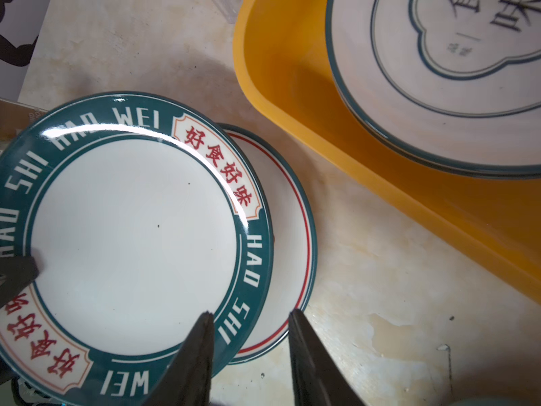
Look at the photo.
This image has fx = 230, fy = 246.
In the tool frame, the plate @ (122,192) is offset from the fingertips by 91 mm to the left, 14 mm up and 87 mm forward.
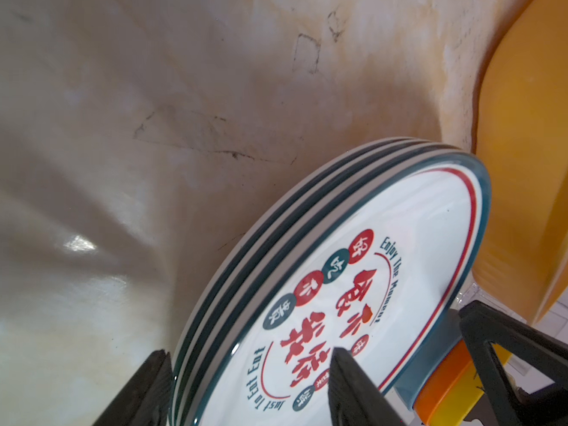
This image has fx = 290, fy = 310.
In the tool frame, the white plate @ (257,425) is offset from the fingertips by 7 mm to the right, 74 mm down and 23 mm forward.
